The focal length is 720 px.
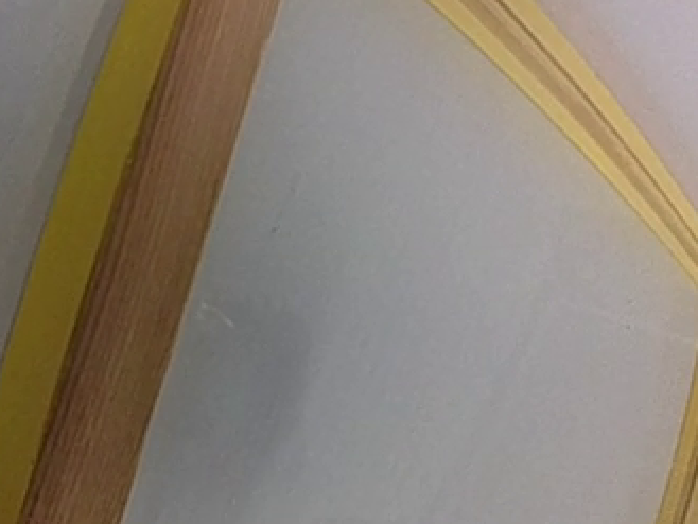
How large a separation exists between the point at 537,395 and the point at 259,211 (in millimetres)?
117

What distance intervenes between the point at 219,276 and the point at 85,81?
4.0 centimetres

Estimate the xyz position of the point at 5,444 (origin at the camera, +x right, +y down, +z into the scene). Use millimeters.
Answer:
(-46, 25, 89)

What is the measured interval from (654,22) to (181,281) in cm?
23.9

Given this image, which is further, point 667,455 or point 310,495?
point 667,455

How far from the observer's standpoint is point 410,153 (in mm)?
155

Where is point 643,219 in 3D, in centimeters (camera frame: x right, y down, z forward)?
(11.1, -1.6, 25.7)

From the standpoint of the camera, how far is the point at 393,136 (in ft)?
0.496

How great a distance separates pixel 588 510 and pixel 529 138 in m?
0.141

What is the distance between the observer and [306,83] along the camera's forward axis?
0.133 meters

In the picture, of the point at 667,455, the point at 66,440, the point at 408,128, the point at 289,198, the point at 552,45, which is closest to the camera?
the point at 66,440

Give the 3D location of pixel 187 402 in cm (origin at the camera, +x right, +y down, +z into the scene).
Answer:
(-2.7, 2.4, 11.9)

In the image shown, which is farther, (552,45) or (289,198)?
(552,45)

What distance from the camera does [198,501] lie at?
122 millimetres

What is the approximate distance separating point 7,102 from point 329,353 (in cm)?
7.8

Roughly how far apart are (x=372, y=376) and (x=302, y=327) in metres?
0.024

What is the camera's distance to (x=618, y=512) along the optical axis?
270 mm

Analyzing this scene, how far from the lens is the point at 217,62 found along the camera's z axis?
4.02 inches

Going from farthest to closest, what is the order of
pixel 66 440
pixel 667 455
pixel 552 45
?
1. pixel 667 455
2. pixel 552 45
3. pixel 66 440

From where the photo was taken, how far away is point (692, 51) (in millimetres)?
299

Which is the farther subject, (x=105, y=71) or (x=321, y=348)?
(x=321, y=348)

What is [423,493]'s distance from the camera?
16.9 cm

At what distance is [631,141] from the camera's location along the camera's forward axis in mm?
231
